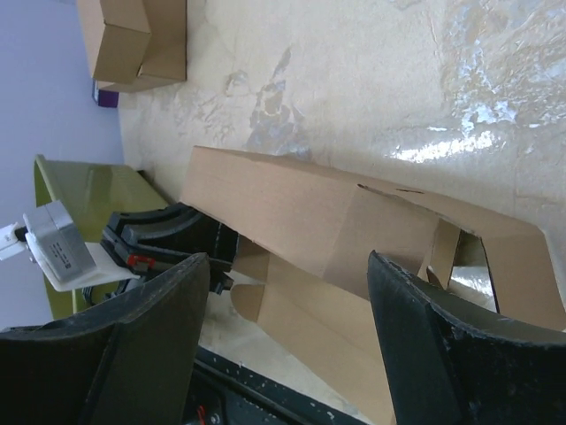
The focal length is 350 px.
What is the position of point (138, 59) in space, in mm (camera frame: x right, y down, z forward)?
(-190, -198, 433)

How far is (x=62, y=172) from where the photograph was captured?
52.0 cm

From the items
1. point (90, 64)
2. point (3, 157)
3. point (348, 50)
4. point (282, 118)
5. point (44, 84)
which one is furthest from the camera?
point (44, 84)

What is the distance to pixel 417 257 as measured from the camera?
0.142m

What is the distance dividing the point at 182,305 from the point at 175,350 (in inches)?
0.54

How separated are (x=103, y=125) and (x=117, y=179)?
28.7 cm

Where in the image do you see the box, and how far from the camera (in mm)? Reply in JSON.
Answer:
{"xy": [292, 213], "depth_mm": 190}

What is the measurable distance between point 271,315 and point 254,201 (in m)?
0.193

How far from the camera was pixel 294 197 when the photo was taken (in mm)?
192

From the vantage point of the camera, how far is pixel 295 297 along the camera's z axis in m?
0.345

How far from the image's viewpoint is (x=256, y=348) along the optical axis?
41.6cm

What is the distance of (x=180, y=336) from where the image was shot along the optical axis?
11.0 cm

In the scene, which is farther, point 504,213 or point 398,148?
point 398,148

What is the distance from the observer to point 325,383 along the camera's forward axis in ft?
1.079

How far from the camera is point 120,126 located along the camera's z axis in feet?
2.483

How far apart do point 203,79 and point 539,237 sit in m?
0.414

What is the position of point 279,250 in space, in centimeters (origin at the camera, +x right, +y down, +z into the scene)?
(-0.6, 1.8, 19.3)

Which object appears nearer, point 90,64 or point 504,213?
point 504,213
